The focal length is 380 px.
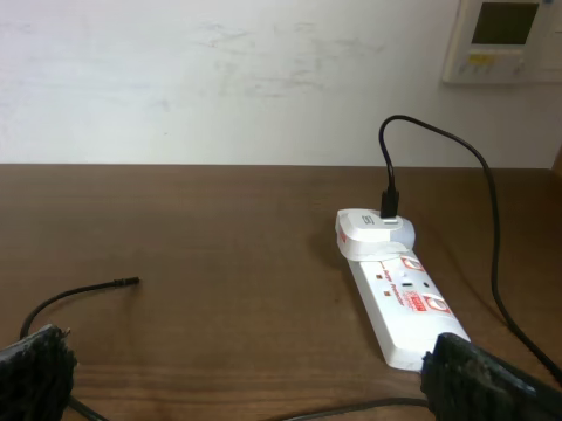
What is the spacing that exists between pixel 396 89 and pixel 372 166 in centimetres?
12.8

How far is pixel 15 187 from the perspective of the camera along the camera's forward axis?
51.1cm

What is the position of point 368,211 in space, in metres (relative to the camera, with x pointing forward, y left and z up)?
(0.390, -0.087, -0.001)

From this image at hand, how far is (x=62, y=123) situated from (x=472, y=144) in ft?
2.166

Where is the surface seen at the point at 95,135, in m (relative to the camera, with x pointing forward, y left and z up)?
(0.571, 0.290, 0.118)

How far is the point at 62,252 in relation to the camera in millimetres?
391

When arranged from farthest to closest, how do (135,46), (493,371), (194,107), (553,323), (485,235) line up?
(194,107)
(135,46)
(485,235)
(553,323)
(493,371)

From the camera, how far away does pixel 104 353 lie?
285 millimetres

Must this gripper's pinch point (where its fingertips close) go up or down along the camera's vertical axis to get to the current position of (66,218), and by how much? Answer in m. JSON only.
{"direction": "up", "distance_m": 0.025}

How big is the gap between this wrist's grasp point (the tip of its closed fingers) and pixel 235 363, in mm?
214

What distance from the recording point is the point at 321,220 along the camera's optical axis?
19.10 inches

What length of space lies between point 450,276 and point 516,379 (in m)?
0.362

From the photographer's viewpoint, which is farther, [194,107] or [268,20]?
[194,107]

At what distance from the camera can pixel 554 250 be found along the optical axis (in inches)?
18.32

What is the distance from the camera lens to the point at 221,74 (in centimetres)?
54.9

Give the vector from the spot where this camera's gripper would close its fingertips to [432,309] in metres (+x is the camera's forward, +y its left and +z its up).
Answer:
(0.226, -0.131, -0.046)

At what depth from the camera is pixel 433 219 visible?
0.508 m

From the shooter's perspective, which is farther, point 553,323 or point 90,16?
point 90,16

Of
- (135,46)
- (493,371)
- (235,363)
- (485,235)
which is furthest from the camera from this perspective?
(135,46)

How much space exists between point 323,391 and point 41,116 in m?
0.550

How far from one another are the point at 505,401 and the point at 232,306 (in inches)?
11.38

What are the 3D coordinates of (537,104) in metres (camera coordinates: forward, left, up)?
(0.633, -0.408, 0.169)

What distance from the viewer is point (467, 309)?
0.363 m

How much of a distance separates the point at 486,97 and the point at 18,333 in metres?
0.683

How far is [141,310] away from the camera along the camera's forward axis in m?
0.328

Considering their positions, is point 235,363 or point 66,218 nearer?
point 235,363

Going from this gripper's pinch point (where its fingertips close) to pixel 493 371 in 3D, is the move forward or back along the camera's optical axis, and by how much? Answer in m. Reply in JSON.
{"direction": "back", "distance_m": 0.020}
